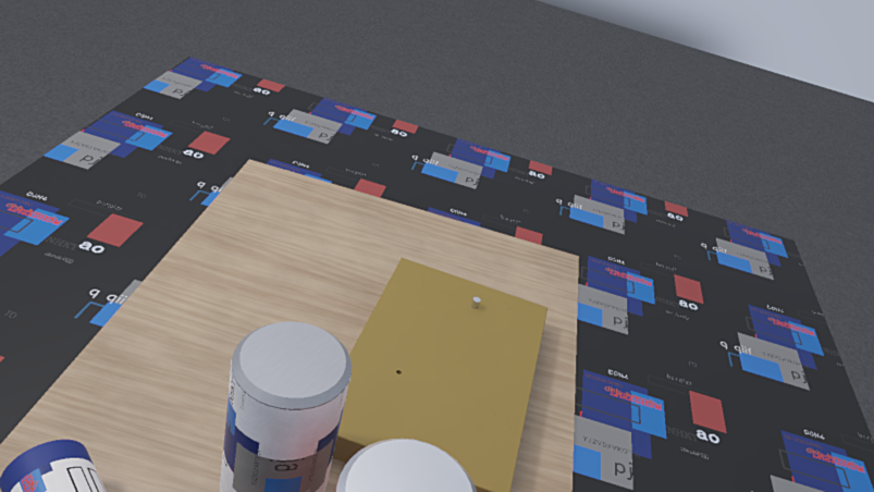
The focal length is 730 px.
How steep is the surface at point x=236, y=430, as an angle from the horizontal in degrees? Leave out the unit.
90
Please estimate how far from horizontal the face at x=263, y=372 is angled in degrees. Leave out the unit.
0
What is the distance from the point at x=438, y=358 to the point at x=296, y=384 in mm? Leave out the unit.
196
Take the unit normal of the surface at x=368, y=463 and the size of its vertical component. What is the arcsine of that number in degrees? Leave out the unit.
90
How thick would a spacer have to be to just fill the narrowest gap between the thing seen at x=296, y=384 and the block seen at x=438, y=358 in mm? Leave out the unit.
6
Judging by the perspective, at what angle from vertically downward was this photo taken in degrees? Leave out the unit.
55
